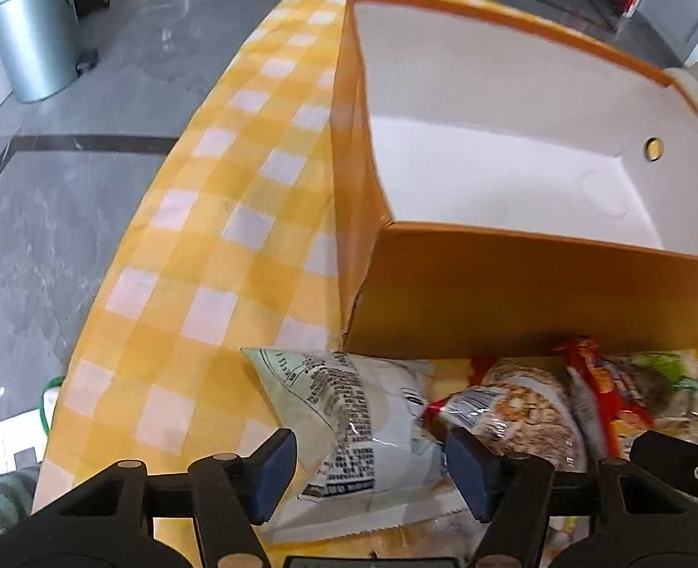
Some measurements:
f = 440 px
[INFO] the spot at <424, 265> depth estimate: 6.3 inches.
[INFO] the spot at <638, 254> depth estimate: 6.0 inches.
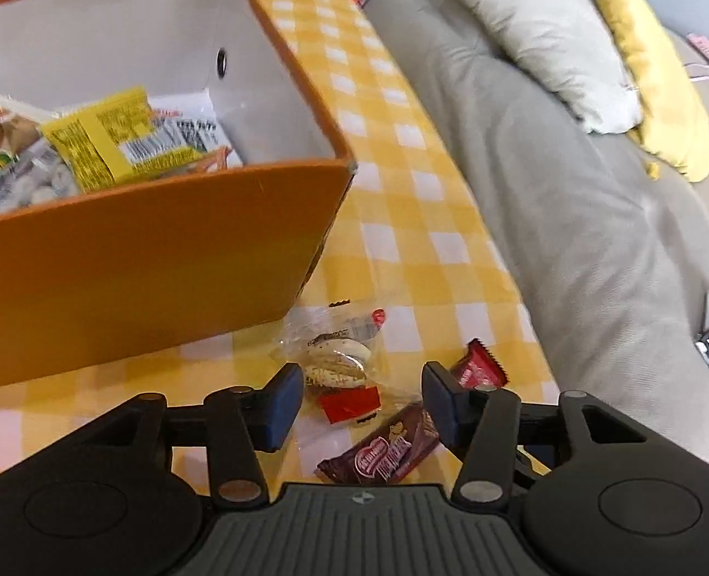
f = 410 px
[INFO] the spot at <451, 340> depth estimate: 9.9 inches.
[INFO] the spot at <292, 108> depth estimate: 6.6 inches.
